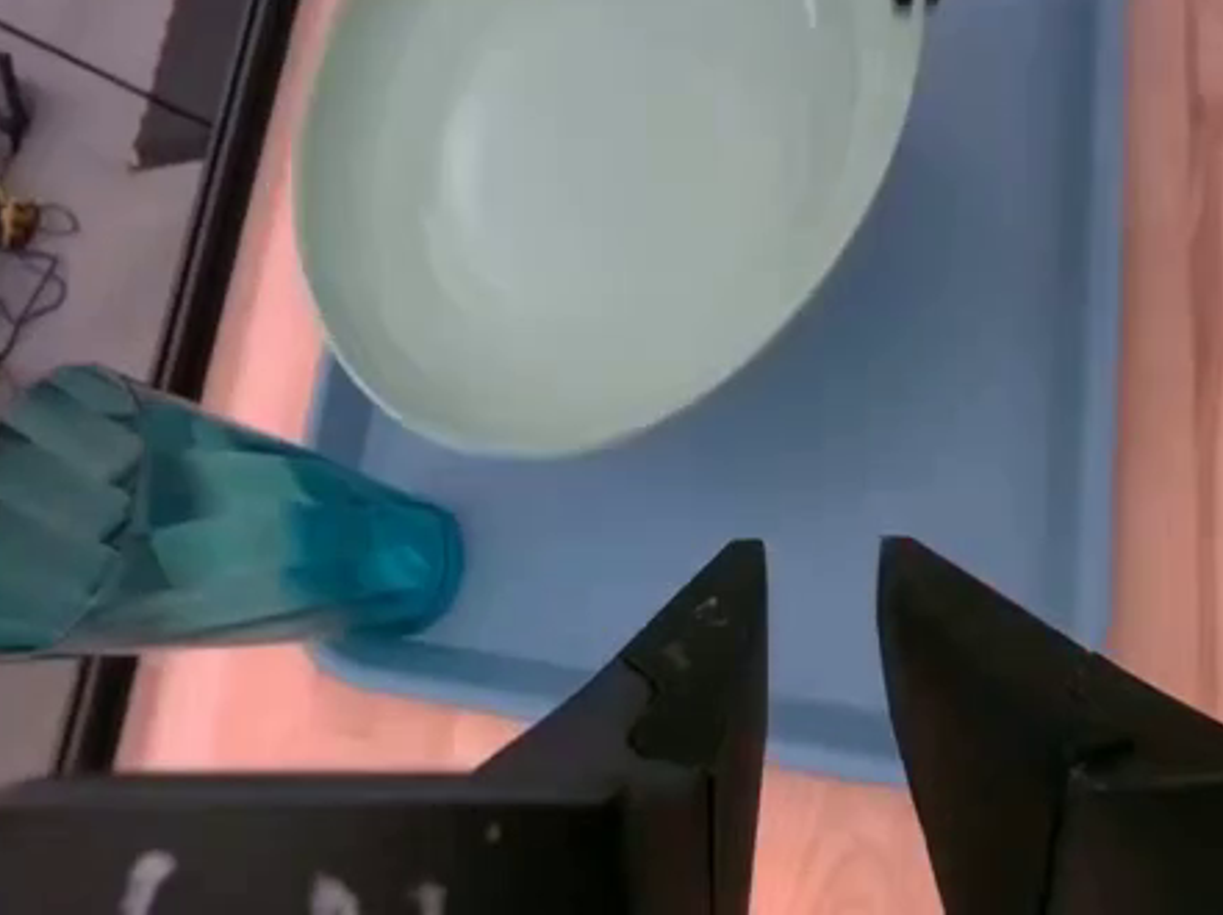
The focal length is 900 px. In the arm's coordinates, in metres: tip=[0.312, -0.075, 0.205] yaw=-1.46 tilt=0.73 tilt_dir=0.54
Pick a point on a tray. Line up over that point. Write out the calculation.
Tray: at (916, 420)
Spot straight below the gripper: (994, 659)
Error right in the image ~ -0.021 m
Error up in the image ~ 0.086 m
Image right, in the arm's axes = (cos(yaw), sin(yaw)) = (cos(-1.46), sin(-1.46)) = (0.111, -0.994)
Image up, in the arm's axes = (-sin(yaw), cos(yaw)) = (0.994, 0.111)
Move = error right * image right + error up * image up = -0.021 * (0.111, -0.994) + 0.086 * (0.994, 0.111) = (0.083, 0.030) m
New position = tip + move = (0.312, -0.075) + (0.083, 0.030) = (0.395, -0.045) m
Length of the move = sqrt(0.083**2 + 0.030**2) = 0.088 m
Lined up before the move (within 0.02 m)? 0.088 >= 0.02, so no
